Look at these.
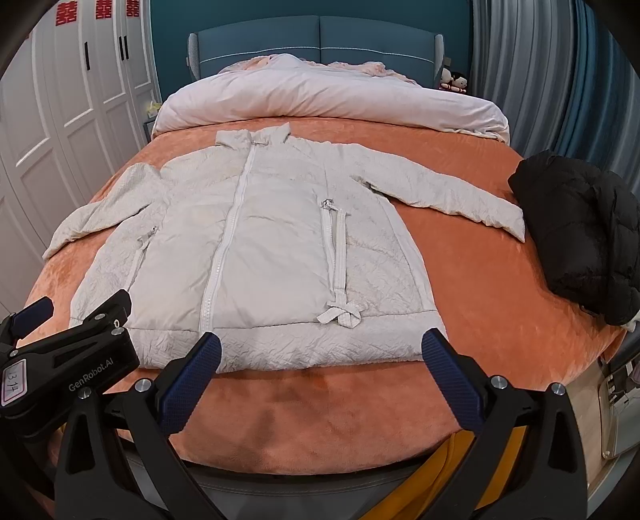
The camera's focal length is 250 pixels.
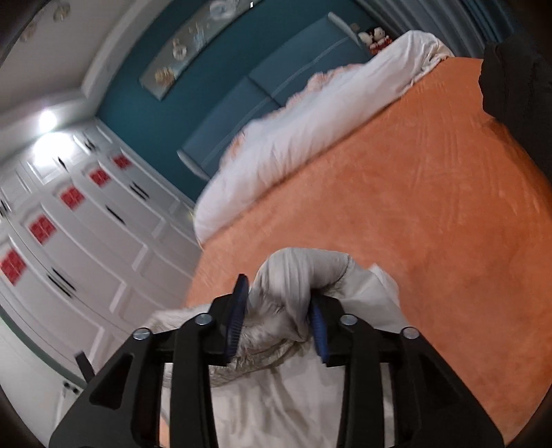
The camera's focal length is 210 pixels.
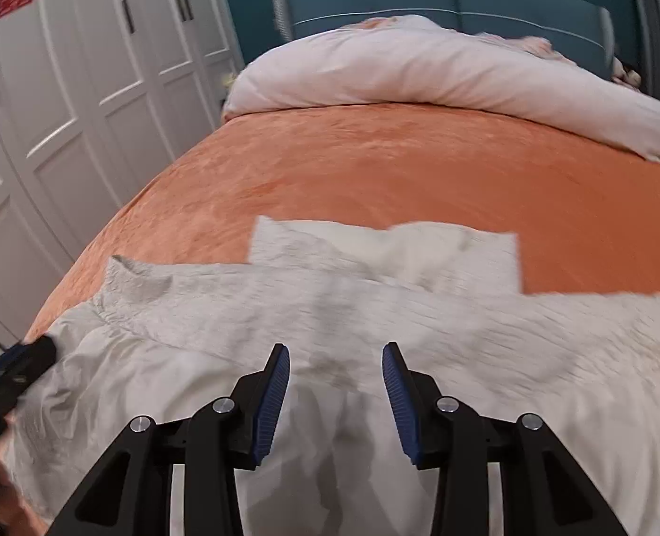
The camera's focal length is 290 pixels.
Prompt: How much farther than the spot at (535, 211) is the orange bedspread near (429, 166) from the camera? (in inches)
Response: 4.1

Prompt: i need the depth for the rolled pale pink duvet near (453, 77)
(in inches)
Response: 21.1

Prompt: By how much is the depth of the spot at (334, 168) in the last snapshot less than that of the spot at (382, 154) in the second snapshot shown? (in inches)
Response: 3.4

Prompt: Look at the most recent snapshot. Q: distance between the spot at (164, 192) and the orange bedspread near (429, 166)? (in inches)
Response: 19.6

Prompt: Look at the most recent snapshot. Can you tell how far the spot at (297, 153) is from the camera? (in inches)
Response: 20.2

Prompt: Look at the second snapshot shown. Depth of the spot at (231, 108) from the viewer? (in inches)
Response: 62.1

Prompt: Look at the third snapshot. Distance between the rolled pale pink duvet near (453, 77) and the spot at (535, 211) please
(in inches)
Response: 17.8

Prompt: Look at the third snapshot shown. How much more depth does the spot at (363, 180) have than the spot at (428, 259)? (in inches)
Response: 6.9

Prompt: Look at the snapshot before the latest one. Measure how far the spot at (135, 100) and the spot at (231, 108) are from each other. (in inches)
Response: 45.0

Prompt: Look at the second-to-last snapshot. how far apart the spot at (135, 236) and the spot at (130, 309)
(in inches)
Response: 24.2

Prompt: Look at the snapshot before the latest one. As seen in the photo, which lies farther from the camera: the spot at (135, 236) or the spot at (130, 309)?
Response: spot at (135, 236)

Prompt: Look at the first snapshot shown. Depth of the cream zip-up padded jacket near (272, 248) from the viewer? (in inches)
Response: 12.1

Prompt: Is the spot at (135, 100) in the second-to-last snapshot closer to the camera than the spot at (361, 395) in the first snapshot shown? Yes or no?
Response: no

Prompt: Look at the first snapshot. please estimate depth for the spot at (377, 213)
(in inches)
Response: 15.6

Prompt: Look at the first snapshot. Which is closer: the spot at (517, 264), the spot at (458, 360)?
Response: spot at (458, 360)

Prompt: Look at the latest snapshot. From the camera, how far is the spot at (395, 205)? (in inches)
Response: 13.5

